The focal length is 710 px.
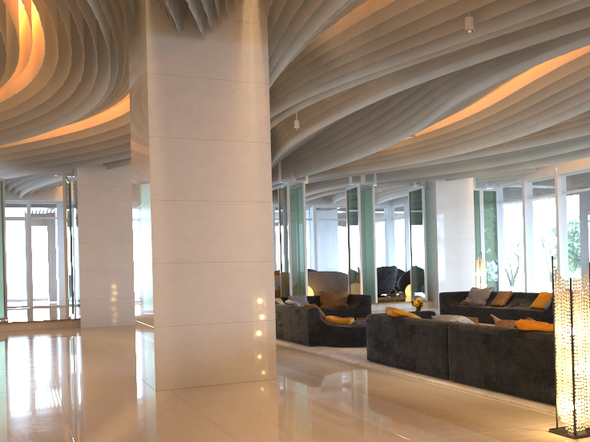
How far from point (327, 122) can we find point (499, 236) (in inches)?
421

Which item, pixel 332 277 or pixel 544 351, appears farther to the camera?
pixel 332 277

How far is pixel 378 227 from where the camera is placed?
27.3 m

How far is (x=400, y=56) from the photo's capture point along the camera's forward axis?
8245mm

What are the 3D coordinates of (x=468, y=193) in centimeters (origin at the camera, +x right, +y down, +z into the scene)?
(489, -79, 1980)

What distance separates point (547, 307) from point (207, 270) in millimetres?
7305

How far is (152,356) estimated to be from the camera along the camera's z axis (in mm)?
7168

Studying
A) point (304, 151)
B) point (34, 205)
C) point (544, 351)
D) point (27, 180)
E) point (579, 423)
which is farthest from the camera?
point (34, 205)

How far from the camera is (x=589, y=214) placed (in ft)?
57.2

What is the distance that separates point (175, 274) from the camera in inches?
283

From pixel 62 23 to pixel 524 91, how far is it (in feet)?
22.8

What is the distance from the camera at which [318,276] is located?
2122cm

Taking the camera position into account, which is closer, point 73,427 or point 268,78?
point 73,427

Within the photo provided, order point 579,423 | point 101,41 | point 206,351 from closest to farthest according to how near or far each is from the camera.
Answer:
point 579,423 → point 206,351 → point 101,41

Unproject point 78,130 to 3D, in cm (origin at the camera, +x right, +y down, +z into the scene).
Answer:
(-420, -175, 1453)

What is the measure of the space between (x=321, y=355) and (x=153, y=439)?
4689 millimetres

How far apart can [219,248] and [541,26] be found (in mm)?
4100

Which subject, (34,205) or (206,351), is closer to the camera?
(206,351)

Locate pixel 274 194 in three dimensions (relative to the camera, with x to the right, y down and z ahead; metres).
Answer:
(-0.71, -0.91, 25.40)

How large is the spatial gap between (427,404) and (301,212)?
1291 cm

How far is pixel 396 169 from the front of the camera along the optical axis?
17171 mm

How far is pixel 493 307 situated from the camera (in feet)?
43.2

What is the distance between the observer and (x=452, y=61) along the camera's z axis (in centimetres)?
853
